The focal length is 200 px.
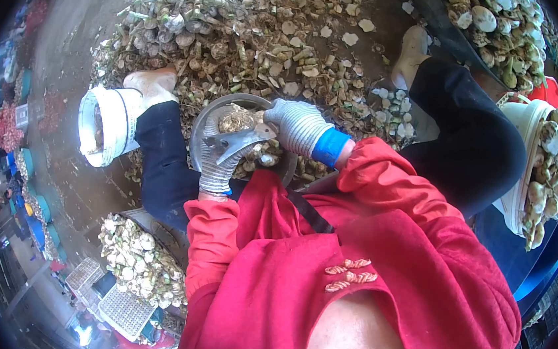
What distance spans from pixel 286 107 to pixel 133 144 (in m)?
0.556

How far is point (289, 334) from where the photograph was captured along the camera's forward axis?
13.9cm

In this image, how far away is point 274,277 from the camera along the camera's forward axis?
7.85 inches

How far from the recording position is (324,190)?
46.1 cm

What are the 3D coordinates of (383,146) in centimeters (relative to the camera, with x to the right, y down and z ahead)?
(15.4, -4.2, 27.2)

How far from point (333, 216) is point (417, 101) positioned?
0.352 meters

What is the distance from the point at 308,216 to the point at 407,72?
425mm

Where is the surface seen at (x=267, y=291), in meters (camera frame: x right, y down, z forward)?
(-0.012, 0.121, 0.186)

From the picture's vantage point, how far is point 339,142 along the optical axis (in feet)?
0.990

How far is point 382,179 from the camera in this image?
0.258 meters

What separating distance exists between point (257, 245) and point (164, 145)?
1.230 ft

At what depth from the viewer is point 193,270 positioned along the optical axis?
0.959 feet

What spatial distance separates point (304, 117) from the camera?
31.8 cm

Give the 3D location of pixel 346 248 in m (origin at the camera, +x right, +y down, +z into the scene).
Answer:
(0.081, 0.090, 0.226)

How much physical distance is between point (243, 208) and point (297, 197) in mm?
134

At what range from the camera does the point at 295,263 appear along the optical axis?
0.217m

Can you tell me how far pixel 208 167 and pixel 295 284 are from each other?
223 millimetres

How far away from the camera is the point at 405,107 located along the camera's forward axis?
527 millimetres
